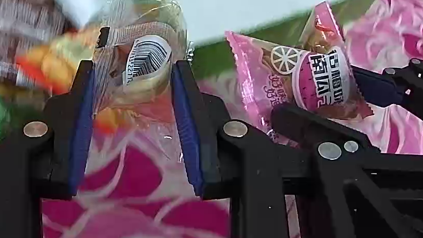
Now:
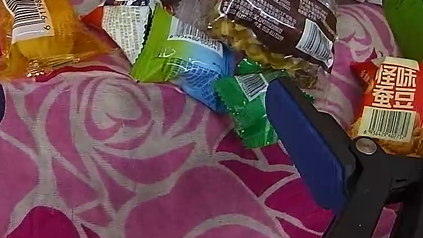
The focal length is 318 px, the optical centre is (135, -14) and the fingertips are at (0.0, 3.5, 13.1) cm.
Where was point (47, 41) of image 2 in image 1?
out of view
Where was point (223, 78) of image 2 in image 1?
out of view
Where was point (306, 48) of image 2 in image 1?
[24, 82]
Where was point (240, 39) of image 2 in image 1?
out of view
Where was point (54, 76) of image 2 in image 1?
out of view
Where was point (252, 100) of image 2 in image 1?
out of view
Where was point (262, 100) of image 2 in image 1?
out of view
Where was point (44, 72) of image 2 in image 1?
out of view
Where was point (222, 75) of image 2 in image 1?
out of view
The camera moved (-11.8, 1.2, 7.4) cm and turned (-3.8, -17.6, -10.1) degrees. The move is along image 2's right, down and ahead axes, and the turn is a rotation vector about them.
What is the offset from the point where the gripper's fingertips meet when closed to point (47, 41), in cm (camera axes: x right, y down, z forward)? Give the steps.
Same point in image 1: out of view, so can't triangulate
Depth by eye ~ 16.5 cm
Right of the camera ~ -4.7 cm
Down from the camera ~ 3.0 cm
Offset = (right, down, depth) - fingertips = (-4.7, 3.0, 16.5) - (0.0, 3.5, 13.1) = (-4.7, -0.5, 3.4) cm
Between the fingers? no
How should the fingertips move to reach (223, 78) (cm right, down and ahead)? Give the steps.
Same point in image 1: out of view, so can't triangulate
Depth by eye ~ 16.0 cm
Right of the camera ~ 4.7 cm
Down from the camera ~ 4.9 cm
Offset = (right, down, depth) - fingertips = (4.7, 4.9, 16.0) - (0.0, 3.5, 13.1) = (4.7, 1.4, 2.9) cm
Between the fingers? no
